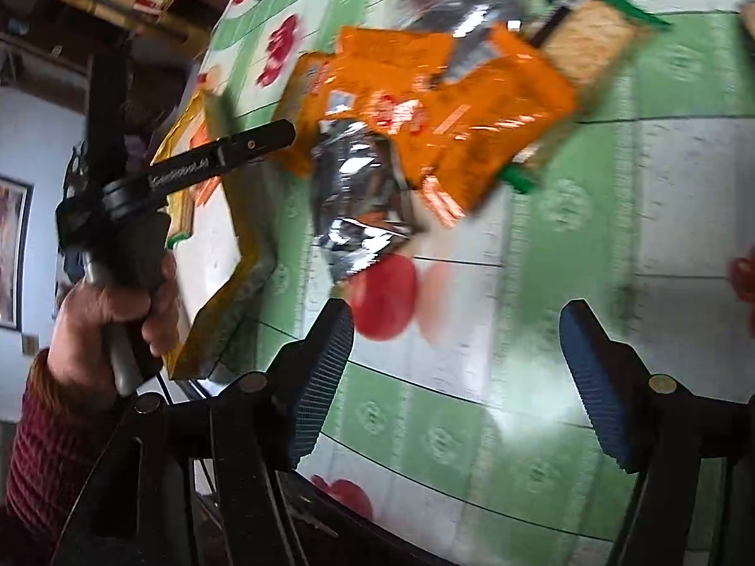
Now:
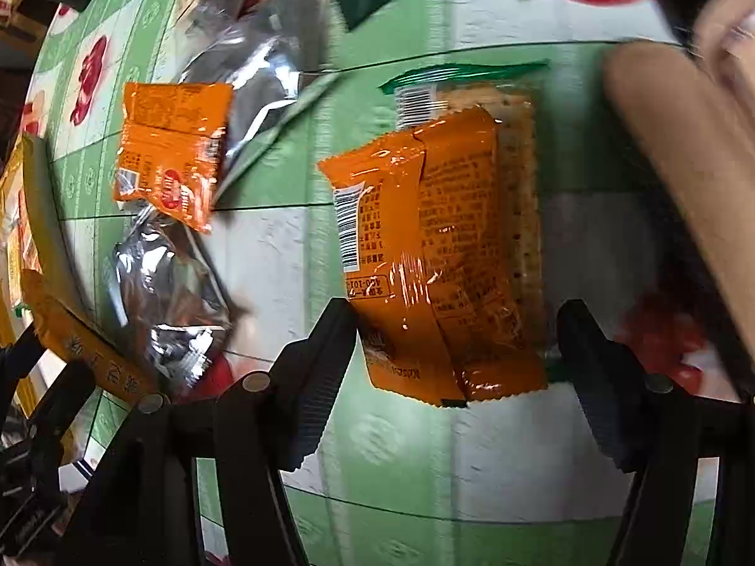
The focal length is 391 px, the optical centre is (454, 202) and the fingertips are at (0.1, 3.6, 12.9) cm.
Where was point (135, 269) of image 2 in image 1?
[335, 168]
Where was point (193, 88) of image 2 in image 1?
[415, 35]
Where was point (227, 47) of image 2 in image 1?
[447, 8]
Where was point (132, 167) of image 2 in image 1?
[348, 90]
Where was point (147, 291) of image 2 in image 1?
[342, 188]
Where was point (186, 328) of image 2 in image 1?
[367, 227]
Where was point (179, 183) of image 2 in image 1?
[395, 106]
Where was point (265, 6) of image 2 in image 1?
out of view
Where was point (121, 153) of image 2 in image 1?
[334, 80]
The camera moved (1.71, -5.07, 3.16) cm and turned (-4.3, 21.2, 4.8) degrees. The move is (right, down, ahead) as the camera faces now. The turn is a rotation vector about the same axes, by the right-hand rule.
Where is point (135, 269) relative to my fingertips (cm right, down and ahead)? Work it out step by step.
In image 1: (335, 168)
Lens distortion: too large to triangulate
Depth by eye ≈ 14.3 cm
Right of the camera ≈ -15.8 cm
Down from the camera ≈ 3.3 cm
From the fingertips = (right, down, depth) − fingertips = (-15.8, 3.3, 14.3) − (0.1, 3.6, 12.9) = (-15.9, -0.3, 1.4) cm
Is that point where the fingertips would close? no
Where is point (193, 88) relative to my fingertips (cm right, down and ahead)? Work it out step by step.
In image 1: (415, 35)
Lens distortion: too large to triangulate
Depth by eye ≈ 14.0 cm
Right of the camera ≈ -11.7 cm
Down from the camera ≈ -5.1 cm
From the fingertips = (right, down, depth) − fingertips = (-11.7, -5.1, 14.0) − (0.1, 3.6, 12.9) = (-11.8, -8.7, 1.1) cm
Is that point where the fingertips would close? no
